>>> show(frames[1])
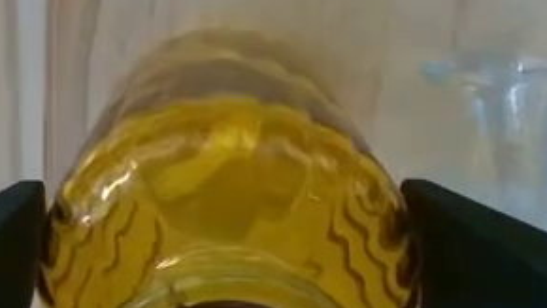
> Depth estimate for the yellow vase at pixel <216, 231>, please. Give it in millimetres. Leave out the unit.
89
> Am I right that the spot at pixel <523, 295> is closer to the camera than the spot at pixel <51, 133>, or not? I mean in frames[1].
yep
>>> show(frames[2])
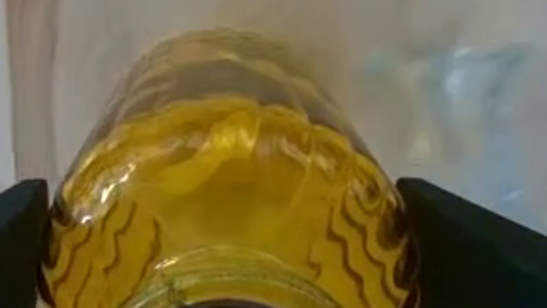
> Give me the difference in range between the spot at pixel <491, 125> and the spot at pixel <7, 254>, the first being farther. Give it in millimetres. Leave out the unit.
100
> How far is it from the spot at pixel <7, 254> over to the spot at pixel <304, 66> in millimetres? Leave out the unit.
103
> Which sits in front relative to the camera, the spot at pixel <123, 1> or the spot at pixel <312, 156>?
spot at pixel <312, 156>
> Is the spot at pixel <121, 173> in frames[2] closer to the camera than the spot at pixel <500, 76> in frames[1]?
yep
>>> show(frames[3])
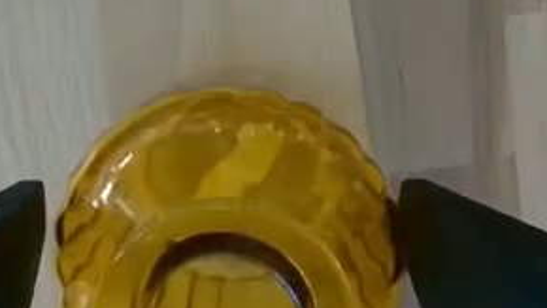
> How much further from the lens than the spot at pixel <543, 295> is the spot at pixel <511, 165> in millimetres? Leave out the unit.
151
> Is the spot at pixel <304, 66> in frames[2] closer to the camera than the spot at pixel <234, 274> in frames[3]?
nope
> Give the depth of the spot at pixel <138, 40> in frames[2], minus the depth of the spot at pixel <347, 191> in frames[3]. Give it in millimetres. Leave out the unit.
53
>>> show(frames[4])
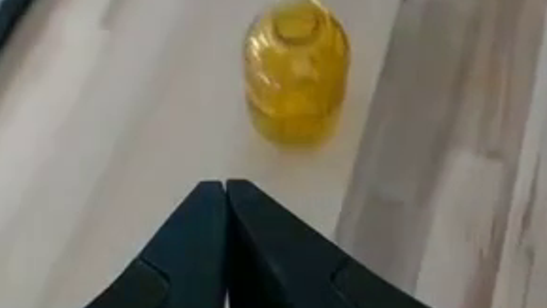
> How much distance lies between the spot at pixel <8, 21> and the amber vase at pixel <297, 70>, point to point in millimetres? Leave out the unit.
296
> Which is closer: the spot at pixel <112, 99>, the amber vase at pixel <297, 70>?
amber vase at pixel <297, 70>
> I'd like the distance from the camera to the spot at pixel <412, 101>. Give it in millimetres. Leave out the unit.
469
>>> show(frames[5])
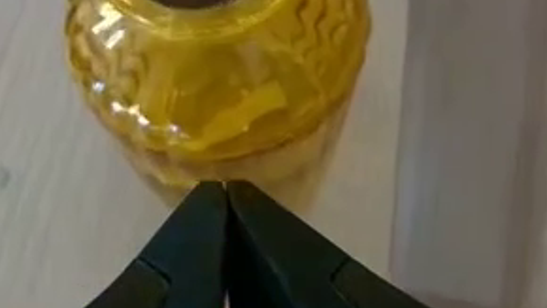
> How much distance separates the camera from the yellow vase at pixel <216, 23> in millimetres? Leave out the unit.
109
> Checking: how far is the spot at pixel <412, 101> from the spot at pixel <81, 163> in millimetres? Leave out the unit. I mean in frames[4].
243
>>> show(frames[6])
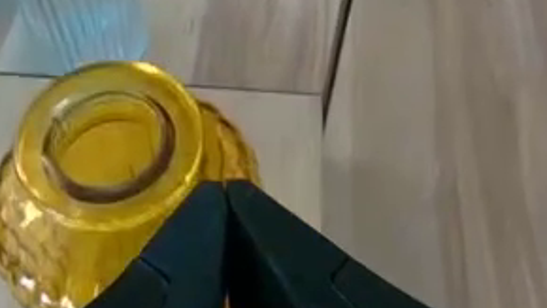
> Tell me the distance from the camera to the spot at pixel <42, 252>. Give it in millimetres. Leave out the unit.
122
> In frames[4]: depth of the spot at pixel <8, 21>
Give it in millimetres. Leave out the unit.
498
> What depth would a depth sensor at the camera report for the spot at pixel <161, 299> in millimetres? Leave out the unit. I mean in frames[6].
64
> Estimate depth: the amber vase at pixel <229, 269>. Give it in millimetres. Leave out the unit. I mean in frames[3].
101
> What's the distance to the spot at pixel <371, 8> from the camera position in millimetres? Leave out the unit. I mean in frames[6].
327
